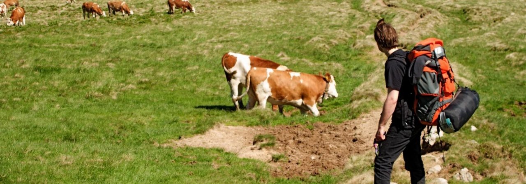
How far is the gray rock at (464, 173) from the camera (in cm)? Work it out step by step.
Endpoints: (452, 176), (473, 176)
True size ≈ 38.1 cm
Size in pixels = 473 - 452 = 21 px
Focal length ≈ 540 px
Depth = focal length * true size / size in pixels = 540 * 38.1 / 21 = 979.7 cm
